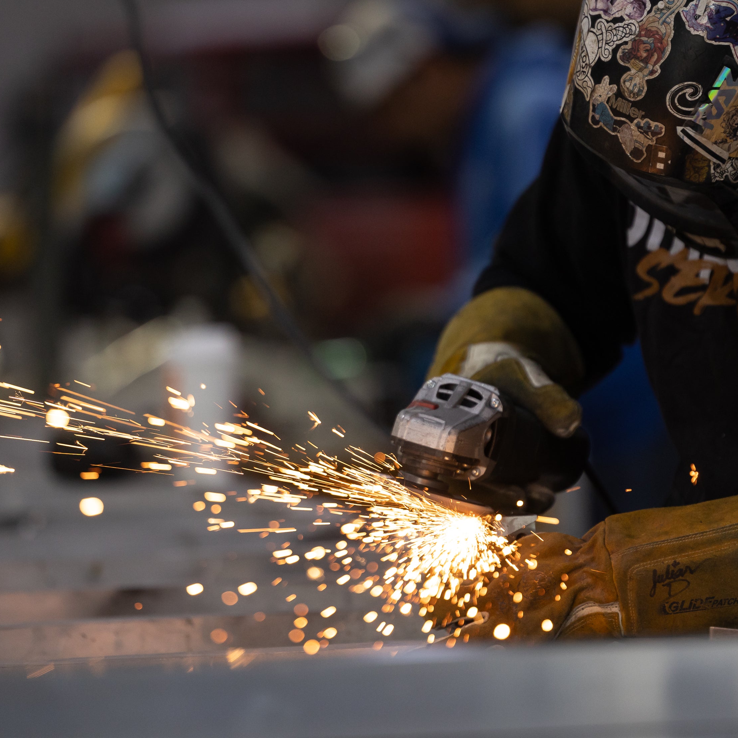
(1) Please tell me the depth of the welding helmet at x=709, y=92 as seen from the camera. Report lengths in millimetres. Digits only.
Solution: 1345
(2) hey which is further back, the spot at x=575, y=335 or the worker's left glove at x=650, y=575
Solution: spot at x=575, y=335
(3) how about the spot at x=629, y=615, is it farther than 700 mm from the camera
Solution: yes
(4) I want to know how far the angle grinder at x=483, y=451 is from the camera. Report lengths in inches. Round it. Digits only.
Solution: 57
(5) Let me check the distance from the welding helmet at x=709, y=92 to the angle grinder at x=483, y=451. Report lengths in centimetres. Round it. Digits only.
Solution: 35
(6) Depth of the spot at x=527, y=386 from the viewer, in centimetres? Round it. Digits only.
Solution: 153
